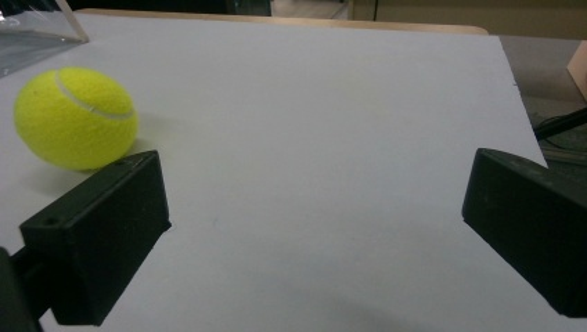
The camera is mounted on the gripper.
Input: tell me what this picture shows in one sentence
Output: a fuzzy yellow-green tennis ball sits on a white surface near the left one of two black gripper fingers.
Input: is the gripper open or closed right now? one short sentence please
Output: the gripper is open.
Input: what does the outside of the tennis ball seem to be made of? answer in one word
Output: felt
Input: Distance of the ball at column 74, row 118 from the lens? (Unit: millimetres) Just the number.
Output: 171
